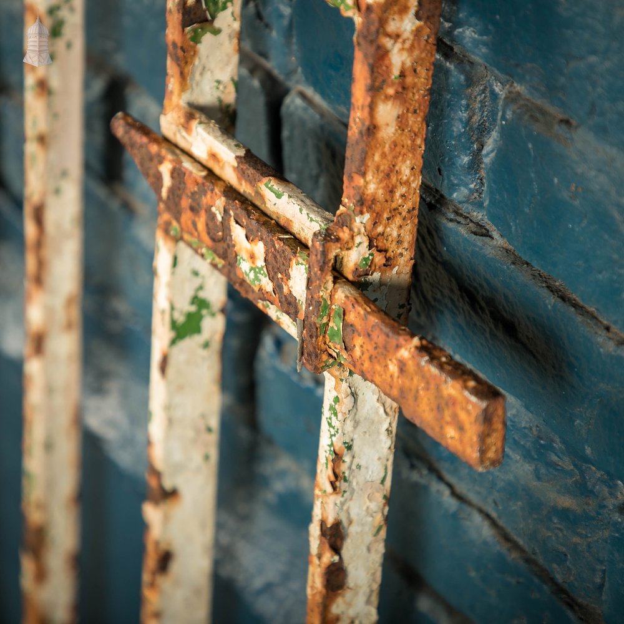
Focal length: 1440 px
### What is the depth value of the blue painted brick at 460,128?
~66.0 cm

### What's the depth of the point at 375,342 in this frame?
~60.1 cm

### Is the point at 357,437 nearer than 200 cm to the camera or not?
yes

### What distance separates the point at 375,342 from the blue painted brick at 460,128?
~12.1 cm

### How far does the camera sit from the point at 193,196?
~70.2 cm

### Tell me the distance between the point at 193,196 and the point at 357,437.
~14.6 cm

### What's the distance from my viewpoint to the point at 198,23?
~69.0 cm

